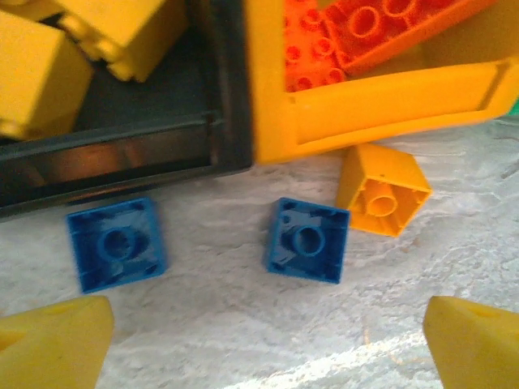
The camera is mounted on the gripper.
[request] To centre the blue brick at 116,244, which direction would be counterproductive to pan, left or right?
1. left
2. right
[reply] 2.
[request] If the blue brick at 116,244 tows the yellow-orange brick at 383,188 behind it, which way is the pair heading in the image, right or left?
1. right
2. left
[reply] 2.
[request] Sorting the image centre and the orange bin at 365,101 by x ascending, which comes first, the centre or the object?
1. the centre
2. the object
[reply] 1.
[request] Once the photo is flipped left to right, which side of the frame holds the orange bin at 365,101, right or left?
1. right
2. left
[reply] 2.
